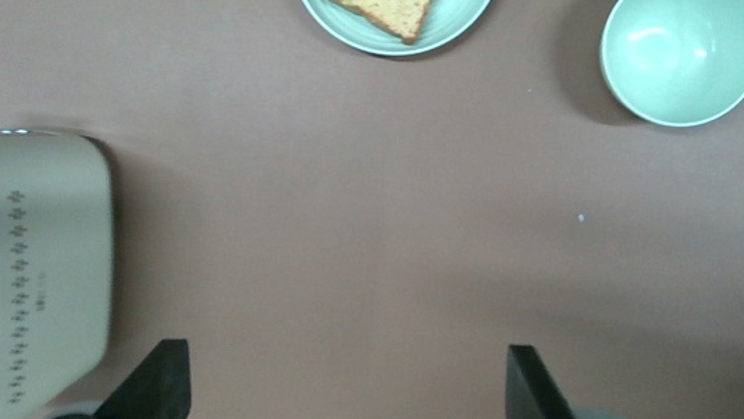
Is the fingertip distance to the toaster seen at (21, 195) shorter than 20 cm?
no
